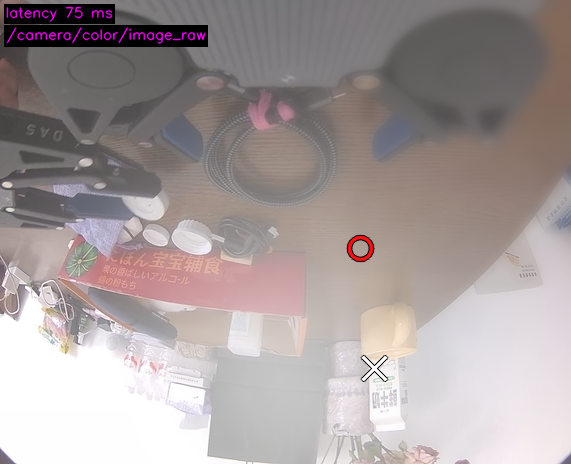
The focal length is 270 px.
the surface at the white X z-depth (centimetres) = 52
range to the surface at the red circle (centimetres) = 27
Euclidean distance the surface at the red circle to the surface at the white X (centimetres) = 40
